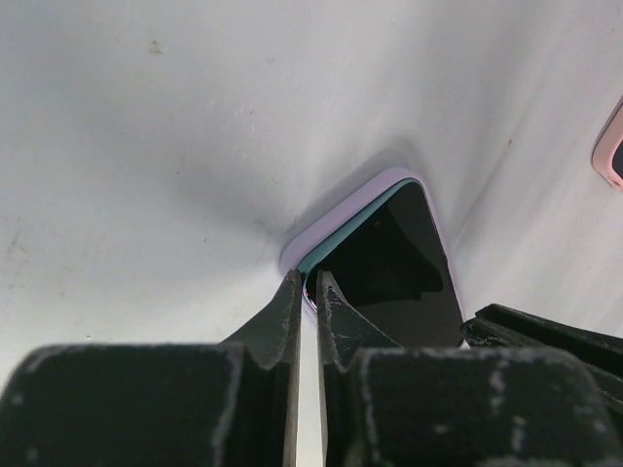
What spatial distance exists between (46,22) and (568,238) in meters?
0.327

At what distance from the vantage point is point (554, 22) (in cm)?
18.5

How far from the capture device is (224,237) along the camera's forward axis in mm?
144

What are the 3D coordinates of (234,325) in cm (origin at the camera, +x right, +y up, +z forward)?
(-3.3, -4.0, 16.3)

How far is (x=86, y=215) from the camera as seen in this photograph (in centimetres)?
11.7

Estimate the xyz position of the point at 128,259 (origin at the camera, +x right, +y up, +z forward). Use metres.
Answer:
(-0.061, -0.010, 0.129)

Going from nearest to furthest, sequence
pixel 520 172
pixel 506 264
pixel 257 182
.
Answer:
pixel 257 182, pixel 520 172, pixel 506 264

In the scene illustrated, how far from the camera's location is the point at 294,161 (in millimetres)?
145

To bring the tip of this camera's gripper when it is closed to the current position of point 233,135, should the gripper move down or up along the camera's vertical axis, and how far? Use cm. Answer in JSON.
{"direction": "up", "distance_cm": 4.9}

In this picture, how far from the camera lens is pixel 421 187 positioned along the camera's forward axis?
0.584 feet

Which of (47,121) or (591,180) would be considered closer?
(47,121)

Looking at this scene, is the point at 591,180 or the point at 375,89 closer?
the point at 375,89

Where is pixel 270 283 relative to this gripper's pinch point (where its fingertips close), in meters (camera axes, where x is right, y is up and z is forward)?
(-0.016, -0.005, 0.014)

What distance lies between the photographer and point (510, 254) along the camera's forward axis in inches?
9.98

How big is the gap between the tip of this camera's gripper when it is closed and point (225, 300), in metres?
0.035

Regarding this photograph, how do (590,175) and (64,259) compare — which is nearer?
(64,259)

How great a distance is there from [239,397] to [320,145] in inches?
4.79

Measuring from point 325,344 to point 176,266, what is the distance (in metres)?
0.077

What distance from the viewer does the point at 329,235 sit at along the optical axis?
0.532ft

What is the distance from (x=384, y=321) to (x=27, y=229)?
156 mm

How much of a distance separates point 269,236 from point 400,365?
0.121 metres

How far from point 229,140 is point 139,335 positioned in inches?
3.12

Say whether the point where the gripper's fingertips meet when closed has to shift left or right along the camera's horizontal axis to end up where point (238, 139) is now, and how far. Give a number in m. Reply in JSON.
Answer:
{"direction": "left", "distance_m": 0.023}

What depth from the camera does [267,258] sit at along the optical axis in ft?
0.515

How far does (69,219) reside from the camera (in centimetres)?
11.6

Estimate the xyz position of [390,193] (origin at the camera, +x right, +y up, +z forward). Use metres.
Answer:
(0.034, 0.016, 0.167)

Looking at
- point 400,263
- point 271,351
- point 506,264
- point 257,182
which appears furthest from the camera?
point 506,264
